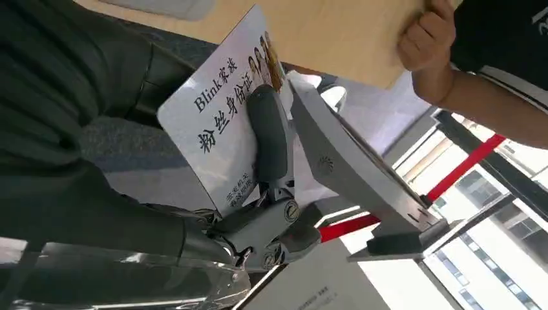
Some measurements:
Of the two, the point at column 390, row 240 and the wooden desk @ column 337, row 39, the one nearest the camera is the wooden desk @ column 337, row 39.
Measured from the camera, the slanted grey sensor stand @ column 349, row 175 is 120 cm away.
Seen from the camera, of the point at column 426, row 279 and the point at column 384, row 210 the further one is the point at column 426, row 279.
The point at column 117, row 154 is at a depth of 132 cm.
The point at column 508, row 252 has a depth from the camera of 255 cm.
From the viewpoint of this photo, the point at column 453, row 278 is 287 cm away.
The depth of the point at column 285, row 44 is 36 cm.
